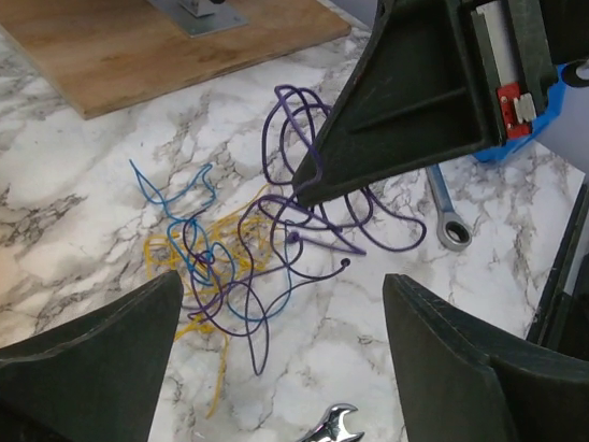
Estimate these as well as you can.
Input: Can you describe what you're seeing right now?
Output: I see a gripper over a white marble-patterned surface with a tangle of purple, blue and yellow strands, some metal wrenches and a wooden board.
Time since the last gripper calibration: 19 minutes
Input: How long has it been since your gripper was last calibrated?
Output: It has been 19 minutes since the last gripper calibration.
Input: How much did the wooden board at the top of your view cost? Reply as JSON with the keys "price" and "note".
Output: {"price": null, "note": "The price can't be told from the photo."}
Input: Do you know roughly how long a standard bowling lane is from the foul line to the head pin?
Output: It is 60 feet, or about 18.3 metres, from the foul line to the head pin.
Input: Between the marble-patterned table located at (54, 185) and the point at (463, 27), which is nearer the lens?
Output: the point at (463, 27)
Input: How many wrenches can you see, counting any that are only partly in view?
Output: I can see two wrenches.
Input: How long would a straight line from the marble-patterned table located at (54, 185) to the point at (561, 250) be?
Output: 54.2cm
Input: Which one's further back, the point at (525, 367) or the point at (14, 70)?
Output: the point at (14, 70)
